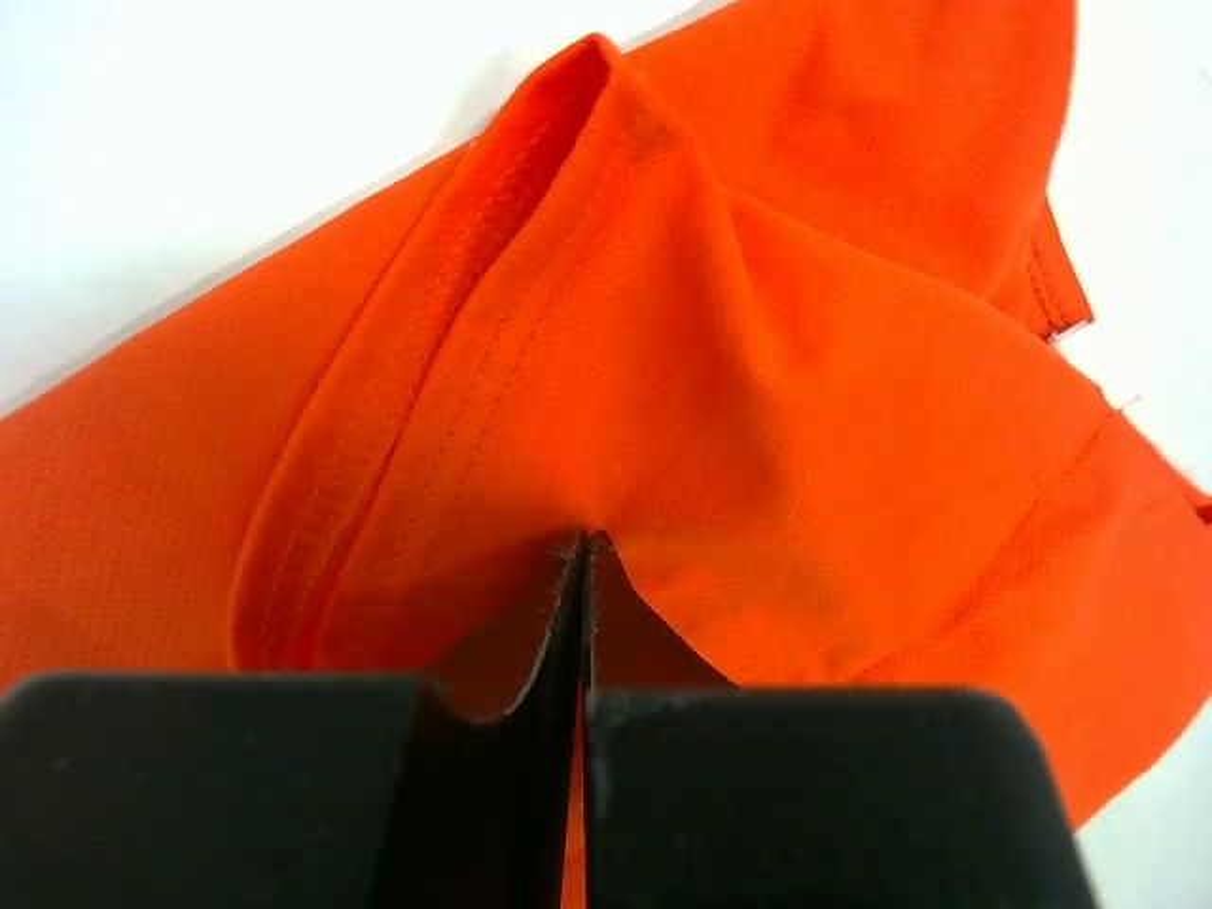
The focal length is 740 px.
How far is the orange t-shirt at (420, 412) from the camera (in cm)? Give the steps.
Actual size ≈ 22.5 cm
Endpoints: (14, 412), (1120, 412)
Size in the image = 1120 - 14 = 1106 px
Distance from the camera = focal length · actual size / size in the image = 740 · 22.5 / 1106 = 15.1 cm
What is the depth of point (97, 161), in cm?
11.5
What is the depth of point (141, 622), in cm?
12.5
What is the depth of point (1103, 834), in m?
0.217
